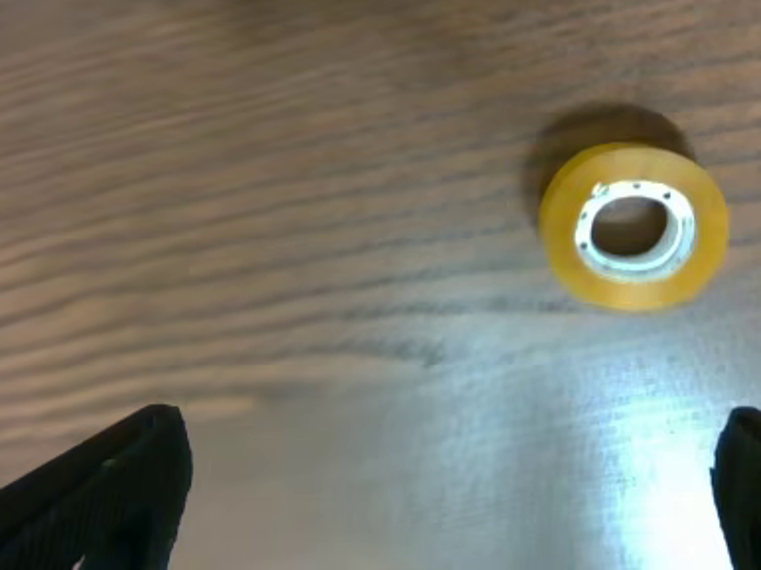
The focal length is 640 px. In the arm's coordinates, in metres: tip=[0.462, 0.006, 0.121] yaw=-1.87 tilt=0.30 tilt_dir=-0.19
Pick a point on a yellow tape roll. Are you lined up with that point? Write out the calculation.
Yellow tape roll: at (645, 283)
Going straight down, the gripper lands at: (457, 258)
Offset right in the image ≈ 0.058 m
Offset up in the image ≈ -0.003 m
Image right, in the arm's axes = (cos(yaw), sin(yaw)) = (cos(-1.87), sin(-1.87)) = (-0.295, -0.956)
Image up, in the arm's axes = (-sin(yaw), cos(yaw)) = (0.956, -0.295)
Move = offset right · image right + offset up · image up = 0.058 · (-0.295, -0.956) + (-0.003) · (0.956, -0.295) = (-0.020, -0.055) m
Goal = tip + move = (0.462, 0.006) + (-0.020, -0.055) = (0.442, -0.049) m
Distance to move = √((-0.020)² + (-0.055)²) = 0.059 m
Lined up (within 0.02 m)? 0.059 ≥ 0.02, so no
